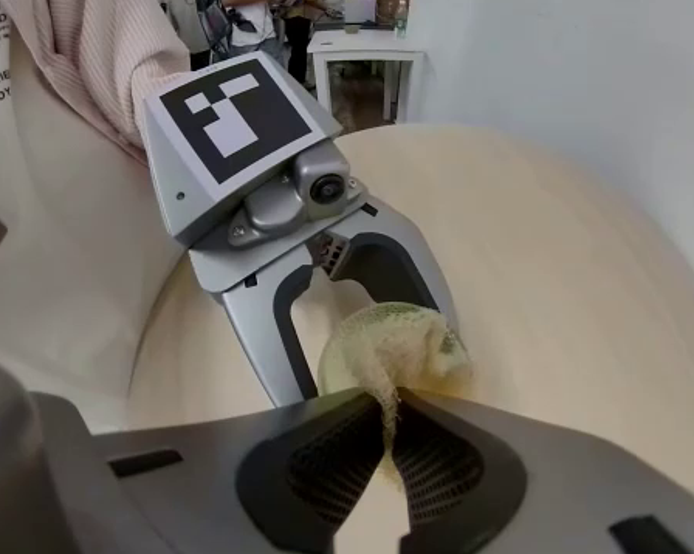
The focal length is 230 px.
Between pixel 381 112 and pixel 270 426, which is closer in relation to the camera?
pixel 270 426

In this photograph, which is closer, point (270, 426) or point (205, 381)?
point (270, 426)

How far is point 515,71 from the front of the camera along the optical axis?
485mm

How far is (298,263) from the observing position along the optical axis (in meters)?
0.11

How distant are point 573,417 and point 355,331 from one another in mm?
236

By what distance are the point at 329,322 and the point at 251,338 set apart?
11.5 cm

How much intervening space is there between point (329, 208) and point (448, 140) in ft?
1.22

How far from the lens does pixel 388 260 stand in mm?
142

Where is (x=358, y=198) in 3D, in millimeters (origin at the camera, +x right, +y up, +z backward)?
(5, 41, -119)

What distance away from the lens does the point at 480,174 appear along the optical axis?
0.986ft

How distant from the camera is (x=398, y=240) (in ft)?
0.42

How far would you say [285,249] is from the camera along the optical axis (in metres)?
0.10

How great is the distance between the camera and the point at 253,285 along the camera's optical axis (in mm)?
102

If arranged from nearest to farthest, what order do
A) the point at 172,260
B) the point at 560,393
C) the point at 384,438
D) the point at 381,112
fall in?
the point at 384,438 < the point at 560,393 < the point at 172,260 < the point at 381,112

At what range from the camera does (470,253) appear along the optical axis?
0.768 ft

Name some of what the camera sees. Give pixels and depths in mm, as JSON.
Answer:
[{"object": "scrubber", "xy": [394, 344], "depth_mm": 107}]

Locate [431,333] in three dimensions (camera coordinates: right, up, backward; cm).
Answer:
(4.1, -2.9, -11.0)

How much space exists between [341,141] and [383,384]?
0.36 m
